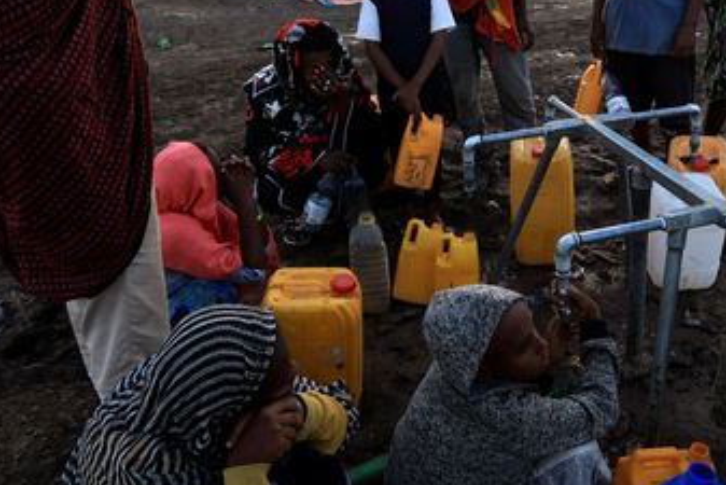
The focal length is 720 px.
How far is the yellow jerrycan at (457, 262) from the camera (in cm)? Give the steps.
Endpoints: (451, 231), (451, 288)
Actual size ≈ 27.6 cm
Apparent size = 288 - 231 = 57 px
Depth = focal length × actual size / apparent size = 720 × 27.6 / 57 = 348.6 cm
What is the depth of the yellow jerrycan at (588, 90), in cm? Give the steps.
Endpoints: (596, 59), (586, 115)
Actual size ≈ 35.6 cm
Apparent size = √((596 - 586)² + (115 - 59)²) = 57 px
Depth = focal length × actual size / apparent size = 720 × 35.6 / 57 = 449.7 cm
